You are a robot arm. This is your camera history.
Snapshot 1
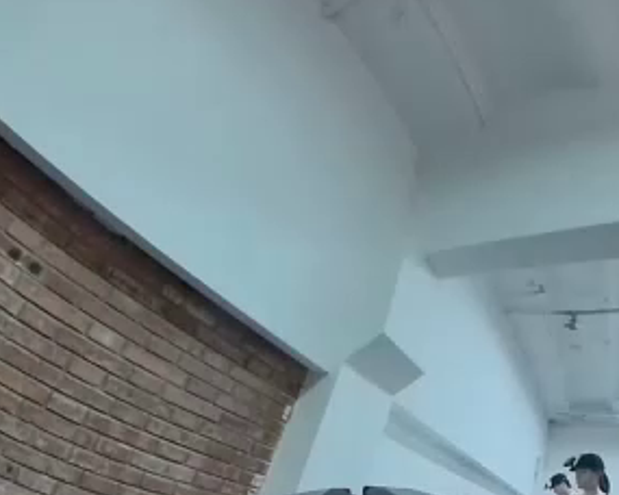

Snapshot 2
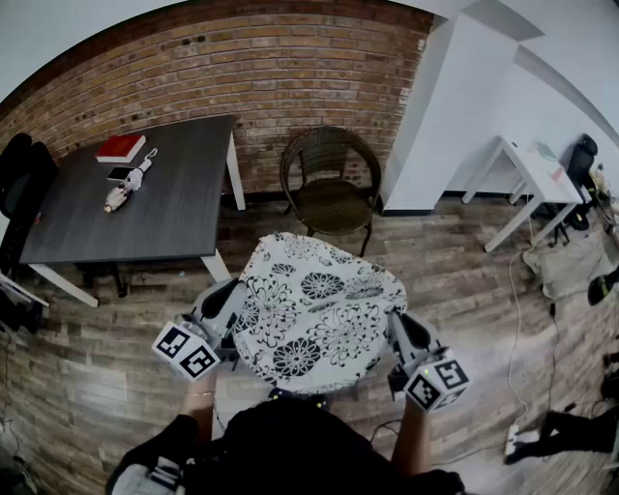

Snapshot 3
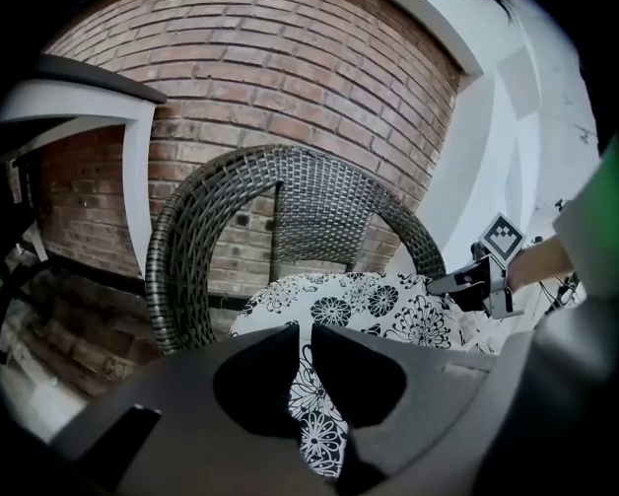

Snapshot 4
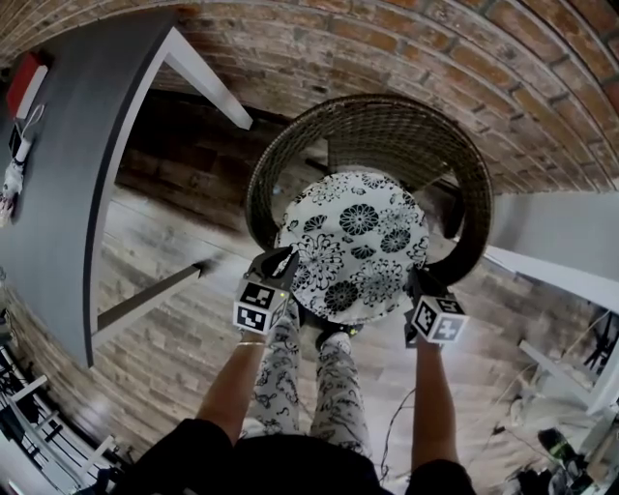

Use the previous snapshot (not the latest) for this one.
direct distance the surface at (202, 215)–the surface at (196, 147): 0.34 m
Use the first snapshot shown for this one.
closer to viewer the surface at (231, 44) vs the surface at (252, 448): the surface at (252, 448)
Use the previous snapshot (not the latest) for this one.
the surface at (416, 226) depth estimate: 0.37 m
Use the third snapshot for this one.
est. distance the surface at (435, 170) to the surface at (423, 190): 0.11 m
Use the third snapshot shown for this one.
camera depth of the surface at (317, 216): 0.35 m
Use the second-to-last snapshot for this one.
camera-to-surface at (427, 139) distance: 0.42 m
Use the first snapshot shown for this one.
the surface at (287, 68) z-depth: 1.51 m
